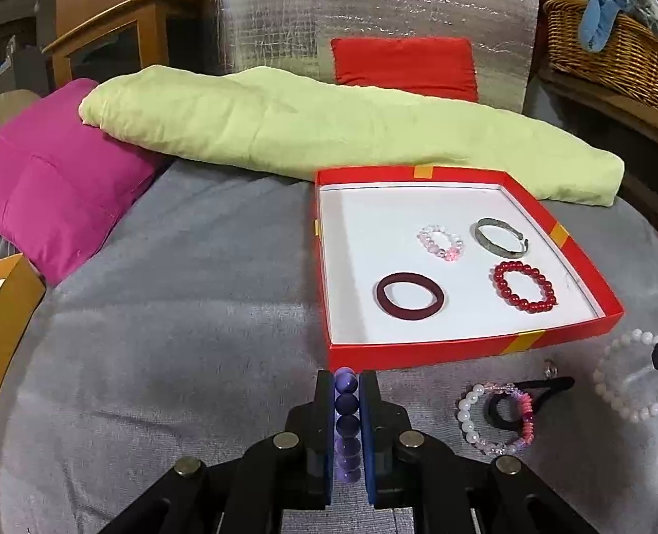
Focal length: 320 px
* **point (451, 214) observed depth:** 13.3 in.
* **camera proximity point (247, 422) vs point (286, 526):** Point (286, 526).
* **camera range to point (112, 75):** 24.5 in.
